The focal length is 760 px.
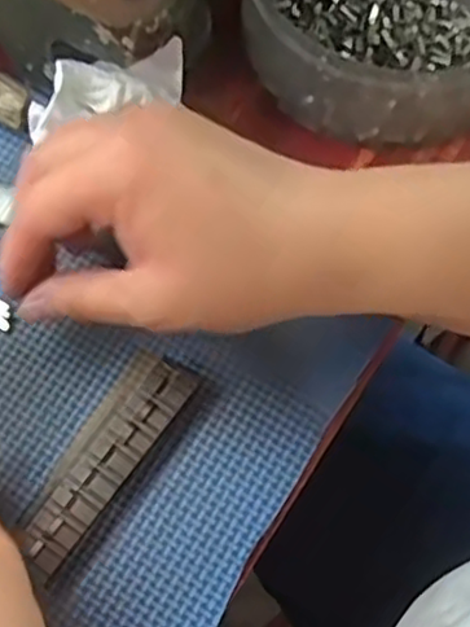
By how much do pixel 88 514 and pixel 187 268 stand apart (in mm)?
99

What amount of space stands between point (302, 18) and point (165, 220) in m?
0.188

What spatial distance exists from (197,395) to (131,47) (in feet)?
0.435

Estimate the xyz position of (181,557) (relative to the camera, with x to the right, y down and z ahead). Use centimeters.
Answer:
(-2.0, 9.4, 28.0)

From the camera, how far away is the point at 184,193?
24.5 cm

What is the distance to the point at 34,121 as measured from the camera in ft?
1.113

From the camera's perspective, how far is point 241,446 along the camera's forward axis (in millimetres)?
300

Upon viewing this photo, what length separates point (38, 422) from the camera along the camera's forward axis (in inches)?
11.80

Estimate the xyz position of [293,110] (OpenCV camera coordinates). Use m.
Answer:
(0.025, -0.089, 0.374)

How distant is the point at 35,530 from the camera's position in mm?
269

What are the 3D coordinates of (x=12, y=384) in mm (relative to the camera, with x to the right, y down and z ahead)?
(-92, 30, 306)

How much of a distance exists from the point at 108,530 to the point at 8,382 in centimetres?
7.5

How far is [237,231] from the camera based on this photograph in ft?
0.820

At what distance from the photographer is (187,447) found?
298 mm

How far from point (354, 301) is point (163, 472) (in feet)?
0.320

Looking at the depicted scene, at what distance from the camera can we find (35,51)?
1.118 ft

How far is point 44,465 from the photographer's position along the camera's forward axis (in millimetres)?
291

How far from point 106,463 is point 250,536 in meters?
0.063
